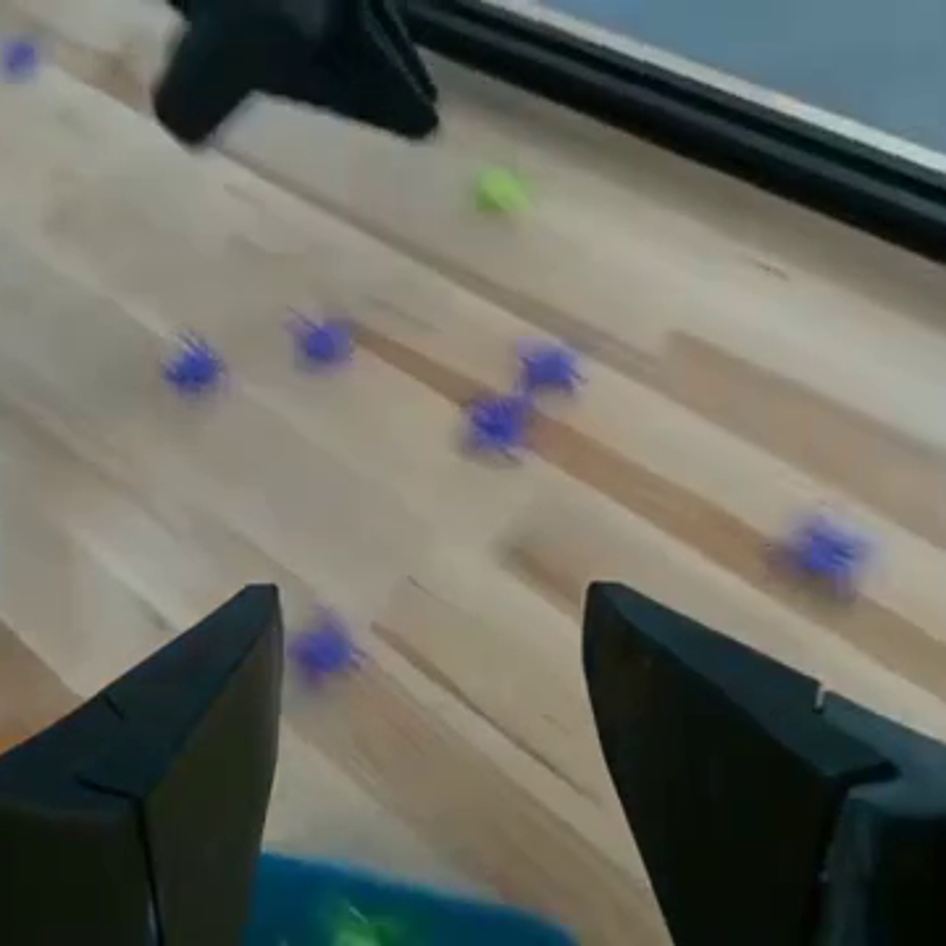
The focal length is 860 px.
Before grasping the small purple spiky plastic spider at pixel column 324, row 647, what lateral and vertical alignment move is needed?
A) 26 millimeters to the right, then 114 millimeters up B) 26 millimeters to the right, then 114 millimeters down C) 26 millimeters to the left, then 114 millimeters down D) 26 millimeters to the left, then 114 millimeters up
C
find the forward offset of the small purple spiky plastic spider at pixel column 324, row 647 from the fingertips along the tool axis
A) 276 millimeters B) 174 millimeters C) 110 millimeters
B
